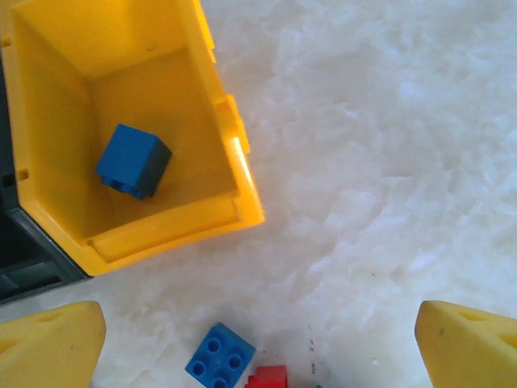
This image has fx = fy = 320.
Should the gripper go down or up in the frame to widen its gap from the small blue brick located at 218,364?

up

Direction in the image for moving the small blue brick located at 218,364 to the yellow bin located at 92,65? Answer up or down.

up

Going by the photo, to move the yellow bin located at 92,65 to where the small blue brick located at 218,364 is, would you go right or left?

right

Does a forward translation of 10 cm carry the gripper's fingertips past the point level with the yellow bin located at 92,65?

no

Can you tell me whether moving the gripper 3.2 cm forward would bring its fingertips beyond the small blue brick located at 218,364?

no

